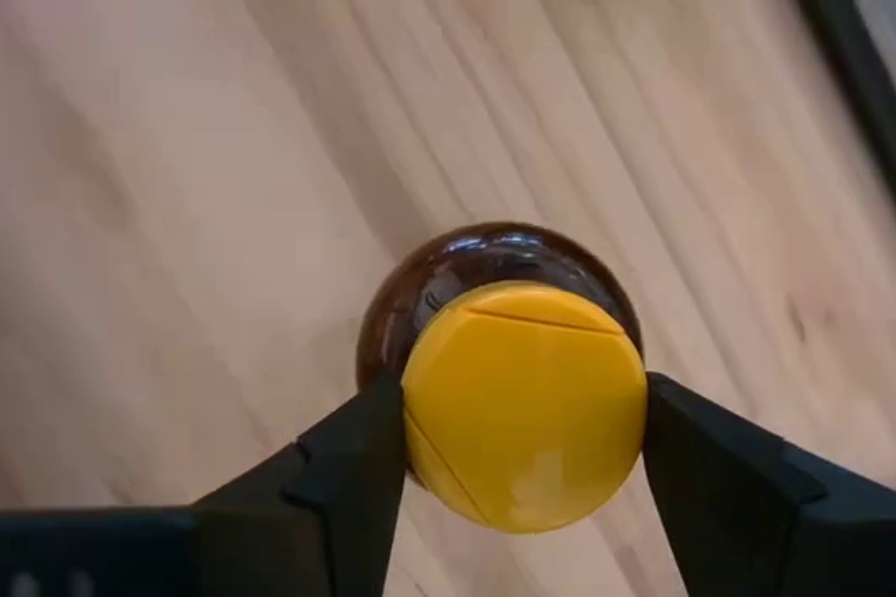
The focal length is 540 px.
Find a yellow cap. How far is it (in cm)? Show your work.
Pixel: (523, 373)
Edges: (524, 282), (524, 531)
Size in pixels = 531 - 282 = 249 px
Physical size ≈ 4.6 cm
Depth = focal length * physical size / size in pixels = 540 * 4.6 / 249 = 10.0 cm
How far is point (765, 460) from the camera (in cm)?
6.8
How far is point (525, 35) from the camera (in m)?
0.305
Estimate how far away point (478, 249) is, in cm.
12.4
